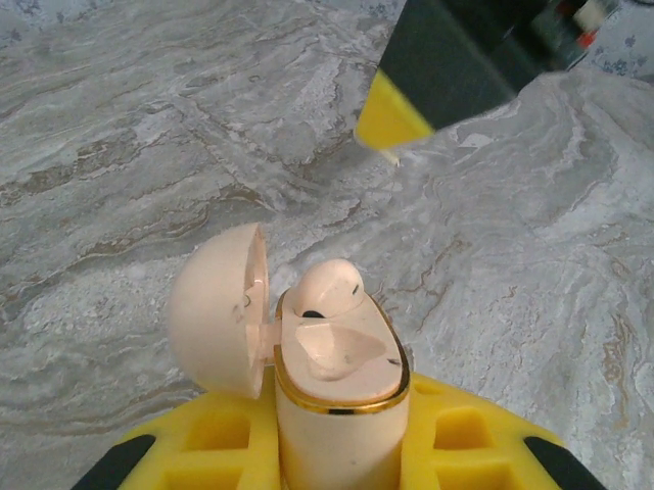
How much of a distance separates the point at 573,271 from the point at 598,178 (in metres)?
0.122

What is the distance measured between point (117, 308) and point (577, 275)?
30.1 cm

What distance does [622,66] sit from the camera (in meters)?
0.502

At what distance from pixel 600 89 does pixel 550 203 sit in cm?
23.5

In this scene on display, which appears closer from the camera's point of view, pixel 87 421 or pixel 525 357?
pixel 87 421

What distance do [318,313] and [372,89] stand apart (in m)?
0.107

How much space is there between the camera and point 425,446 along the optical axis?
60 millimetres

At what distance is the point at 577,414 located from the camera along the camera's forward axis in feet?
0.694

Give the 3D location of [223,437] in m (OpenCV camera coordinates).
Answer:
(-0.018, 0.034, 0.071)

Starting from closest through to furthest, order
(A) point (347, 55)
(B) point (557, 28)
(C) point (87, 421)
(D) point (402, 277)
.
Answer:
(B) point (557, 28) → (C) point (87, 421) → (D) point (402, 277) → (A) point (347, 55)

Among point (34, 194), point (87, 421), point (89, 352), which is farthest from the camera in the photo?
point (34, 194)

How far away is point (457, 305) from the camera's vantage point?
25.3cm

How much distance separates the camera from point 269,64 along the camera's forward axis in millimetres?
440

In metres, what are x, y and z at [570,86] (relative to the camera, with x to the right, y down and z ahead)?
(0.280, -0.181, 0.452)

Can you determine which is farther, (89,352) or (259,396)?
(89,352)

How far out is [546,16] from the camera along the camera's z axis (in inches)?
5.00

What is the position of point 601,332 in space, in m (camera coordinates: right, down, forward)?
(0.171, 0.054, 0.246)

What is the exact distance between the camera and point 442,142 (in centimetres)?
36.6

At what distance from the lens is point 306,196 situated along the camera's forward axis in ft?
1.012

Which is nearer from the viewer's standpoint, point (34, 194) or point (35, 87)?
point (34, 194)

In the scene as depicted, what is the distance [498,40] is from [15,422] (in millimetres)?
267

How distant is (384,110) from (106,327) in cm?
19.4

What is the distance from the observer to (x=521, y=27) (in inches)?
5.09
